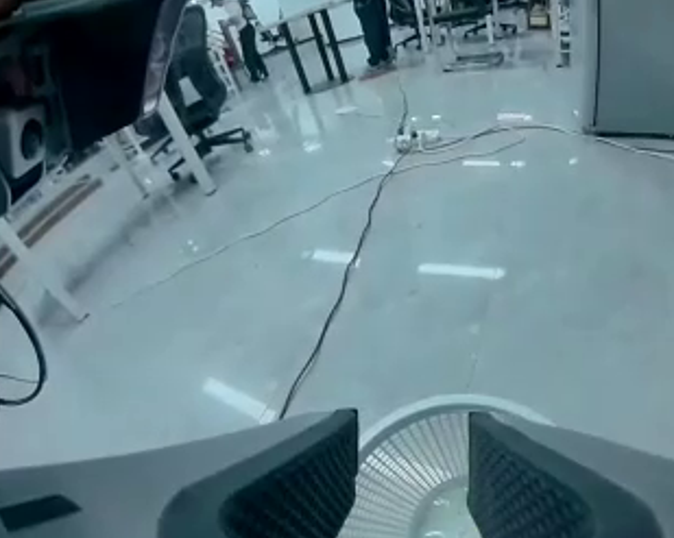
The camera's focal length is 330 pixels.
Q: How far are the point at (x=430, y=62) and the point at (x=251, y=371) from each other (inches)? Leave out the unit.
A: 120.4
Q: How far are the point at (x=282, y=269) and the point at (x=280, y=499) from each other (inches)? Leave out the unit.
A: 39.5
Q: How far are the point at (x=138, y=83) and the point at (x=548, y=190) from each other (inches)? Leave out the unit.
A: 42.8
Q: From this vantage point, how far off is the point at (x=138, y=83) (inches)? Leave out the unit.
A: 5.0
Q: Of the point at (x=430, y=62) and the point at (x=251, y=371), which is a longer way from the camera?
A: point at (x=430, y=62)
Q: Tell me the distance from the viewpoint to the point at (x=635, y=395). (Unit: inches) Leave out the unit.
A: 16.8
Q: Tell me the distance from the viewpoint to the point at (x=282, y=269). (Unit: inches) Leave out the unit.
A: 41.9
